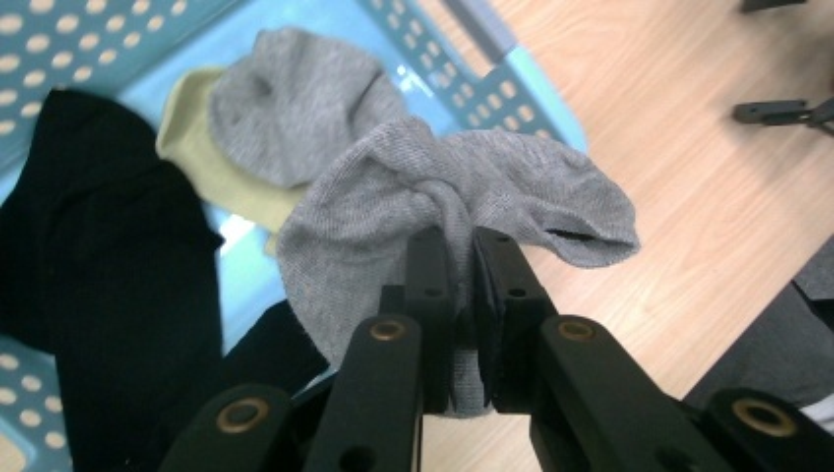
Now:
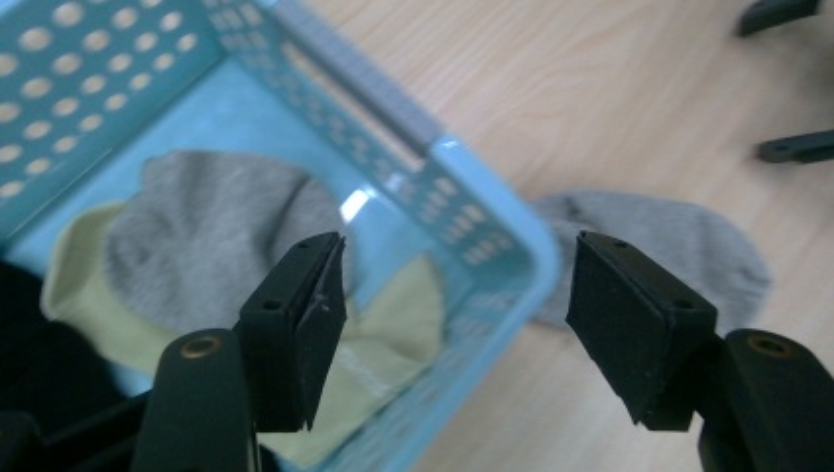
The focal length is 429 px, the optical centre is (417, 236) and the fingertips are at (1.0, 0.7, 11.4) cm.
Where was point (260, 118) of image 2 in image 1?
[340, 15]
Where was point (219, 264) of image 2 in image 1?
[318, 126]
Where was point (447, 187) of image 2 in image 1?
[508, 89]
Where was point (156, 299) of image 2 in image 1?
[252, 152]
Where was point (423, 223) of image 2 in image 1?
[469, 125]
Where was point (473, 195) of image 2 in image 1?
[529, 97]
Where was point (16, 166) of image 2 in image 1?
[142, 19]
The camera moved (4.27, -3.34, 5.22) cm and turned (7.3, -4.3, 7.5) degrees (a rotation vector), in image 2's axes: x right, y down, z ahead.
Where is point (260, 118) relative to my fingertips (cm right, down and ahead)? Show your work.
Same point in image 1: (340, 15)
Lens distortion: small
Without the rotation = (340, 15) rotated by (-7.3, 4.3, -7.5) degrees = (353, 91)
Disparity in x = 353 − 260 = 93 px
Pixels from centre = 353 − 417 = -64 px
Depth = (focal length × move right − pixels from centre × move ahead) / disparity = (429 × 4.27 − (-64) × 5.22) / 93 = (1831.83 − (-334.08)) / 93 = 2165.91 / 93 = 23.3 cm
Right of the camera = (x − centre x) × depth / focal length = (260 − 417) × 23.3 / 429 = -8.5 cm
Down from the camera = (y − centre y) × depth / focal length = (118 − 236) × 23.3 / 429 = -6.4 cm
From the fingertips = (right, down, depth) − fingertips = (-8.5, -6.4, 23.3) − (1.0, 0.7, 11.4) = (-9.5, -7.1, 11.9) cm
Is that point where the fingertips would close? no
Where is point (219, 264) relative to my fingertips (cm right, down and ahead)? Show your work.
Same point in image 1: (318, 126)
Lens distortion: small
Without the rotation = (318, 126) rotated by (-7.3, 4.3, -7.5) degrees = (344, 195)
Disparity in x = 344 − 219 = 125 px
Pixels from centre = 344 − 417 = -73 px
Depth = (focal length × move right − pixels from centre × move ahead) / disparity = (429 × 4.27 − (-73) × 5.22) / 125 = (1831.83 − (-381.06)) / 125 = 2212.89 / 125 = 17.7 cm
Right of the camera = (x − centre x) × depth / focal length = (219 − 417) × 17.7 / 429 = -8.2 cm
Down from the camera = (y − centre y) × depth / focal length = (264 − 236) × 17.7 / 429 = 1.2 cm
From the fingertips = (right, down, depth) − fingertips = (-8.2, 1.2, 17.7) − (1.0, 0.7, 11.4) = (-9.2, 0.5, 6.3) cm
Is that point where the fingertips would close? no
